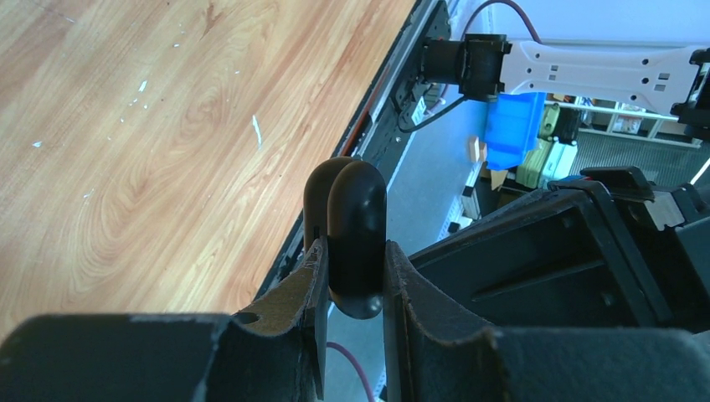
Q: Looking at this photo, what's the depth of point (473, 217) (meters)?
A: About 1.056 m.
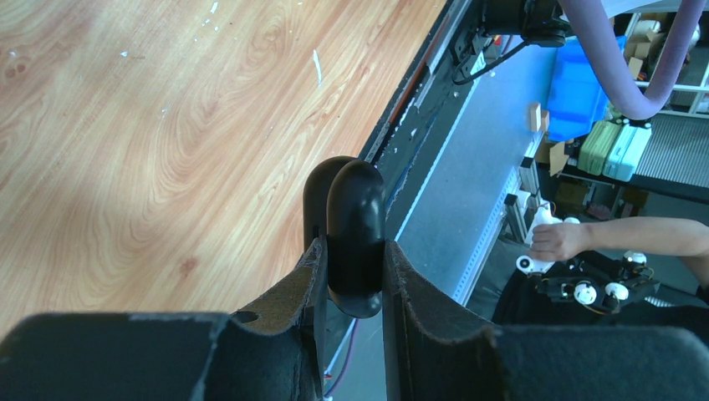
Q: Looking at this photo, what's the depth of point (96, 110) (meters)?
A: About 0.219 m.
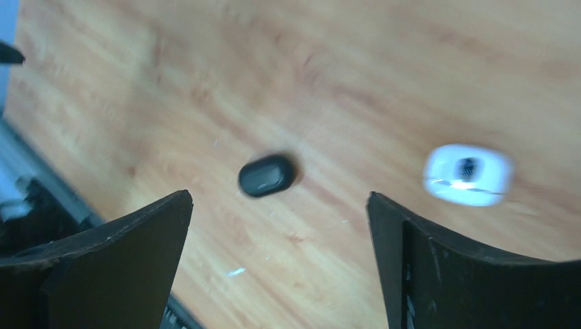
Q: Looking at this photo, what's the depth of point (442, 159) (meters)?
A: About 0.229 m.
